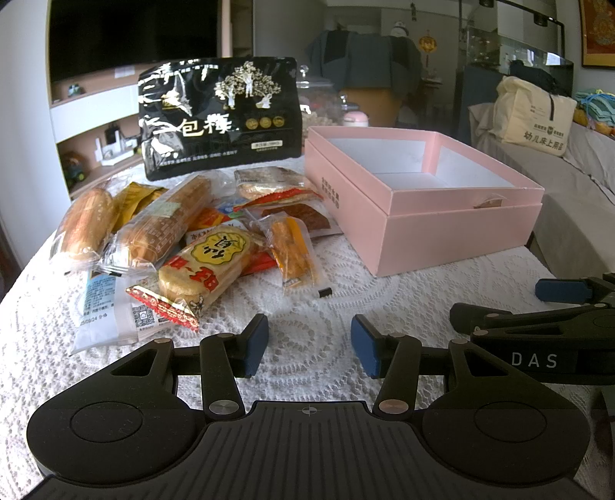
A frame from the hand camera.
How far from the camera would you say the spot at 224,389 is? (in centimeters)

The spot at 224,389 sits about 6.8 cm away.

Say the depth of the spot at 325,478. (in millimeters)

The camera is 40 mm from the spot at 325,478.

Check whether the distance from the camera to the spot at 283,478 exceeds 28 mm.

yes

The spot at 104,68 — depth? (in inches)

45.1 in.

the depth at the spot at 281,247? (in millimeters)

The depth is 193 mm.

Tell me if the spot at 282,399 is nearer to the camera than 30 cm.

yes

